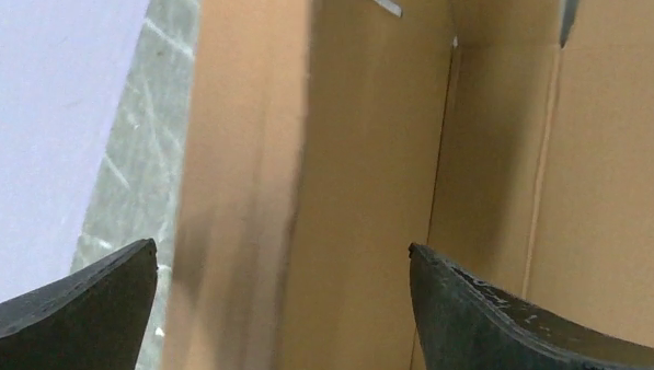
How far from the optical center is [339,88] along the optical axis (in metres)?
0.184

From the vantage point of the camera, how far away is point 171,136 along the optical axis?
44.5 centimetres

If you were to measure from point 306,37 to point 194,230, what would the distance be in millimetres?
68

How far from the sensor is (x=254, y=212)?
0.457 ft

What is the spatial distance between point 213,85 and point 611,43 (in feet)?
0.739

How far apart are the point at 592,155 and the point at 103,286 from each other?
0.826ft

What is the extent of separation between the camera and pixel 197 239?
0.483 ft

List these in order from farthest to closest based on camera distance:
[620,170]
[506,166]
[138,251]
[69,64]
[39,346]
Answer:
[69,64], [506,166], [620,170], [138,251], [39,346]

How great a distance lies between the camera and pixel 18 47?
16.21 inches

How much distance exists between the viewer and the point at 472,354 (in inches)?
3.72

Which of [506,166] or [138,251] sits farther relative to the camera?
[506,166]

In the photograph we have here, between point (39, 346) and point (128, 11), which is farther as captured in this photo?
point (128, 11)

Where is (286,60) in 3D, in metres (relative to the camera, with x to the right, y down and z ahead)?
(-0.012, -0.036, 0.139)

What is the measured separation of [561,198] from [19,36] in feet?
1.489

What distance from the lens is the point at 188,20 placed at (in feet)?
1.486

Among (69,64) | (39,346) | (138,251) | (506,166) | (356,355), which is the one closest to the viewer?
(39,346)

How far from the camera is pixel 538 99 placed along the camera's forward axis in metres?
0.277

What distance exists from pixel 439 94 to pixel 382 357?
155 millimetres

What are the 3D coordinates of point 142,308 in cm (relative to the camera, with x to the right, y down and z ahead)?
(-5.3, 3.5, 13.2)

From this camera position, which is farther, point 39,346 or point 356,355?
point 356,355

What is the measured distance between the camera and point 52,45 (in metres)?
0.434

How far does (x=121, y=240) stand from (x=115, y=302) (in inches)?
15.28

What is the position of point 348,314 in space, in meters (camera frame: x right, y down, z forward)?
(0.010, 0.060, 0.220)
